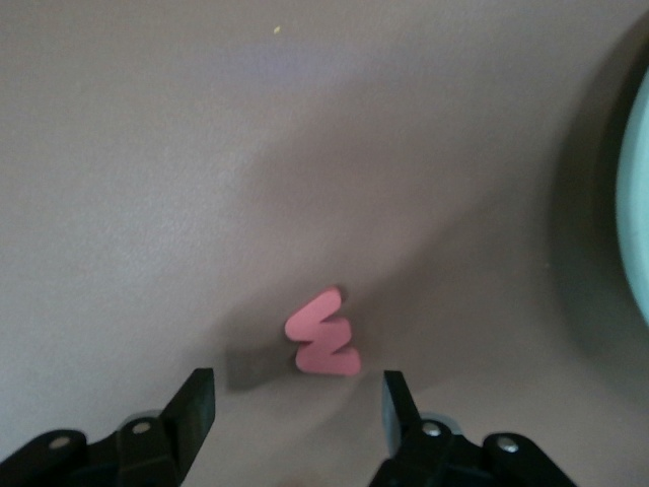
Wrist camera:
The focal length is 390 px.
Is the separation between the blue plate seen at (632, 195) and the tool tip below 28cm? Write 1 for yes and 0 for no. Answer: 1
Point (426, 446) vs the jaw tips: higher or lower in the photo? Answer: lower
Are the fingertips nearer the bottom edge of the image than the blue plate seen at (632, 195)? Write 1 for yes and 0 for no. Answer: 1
